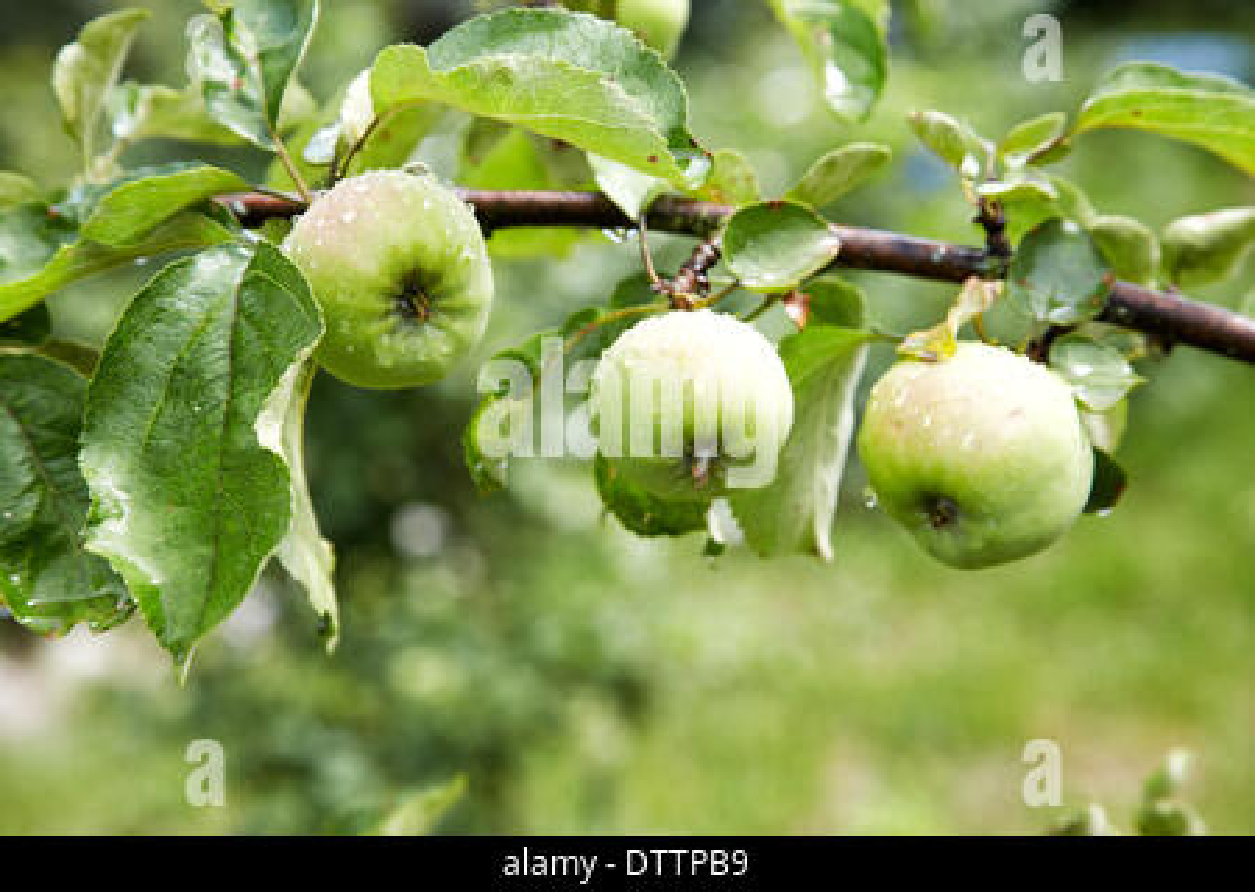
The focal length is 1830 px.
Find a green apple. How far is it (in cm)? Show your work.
Position in the image: (977, 455)
Edge pixels: (868, 400), (1080, 508)
Apparent span = sqrt((1080 - 868)^2 + (508 - 400)^2) = 238 px
Actual span: about 5.4 cm
Depth = focal length * actual span / apparent span = 1830 * 5.4 / 238 = 41.5 cm
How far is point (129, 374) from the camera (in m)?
0.377
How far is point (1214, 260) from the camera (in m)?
0.487
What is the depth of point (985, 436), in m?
0.411
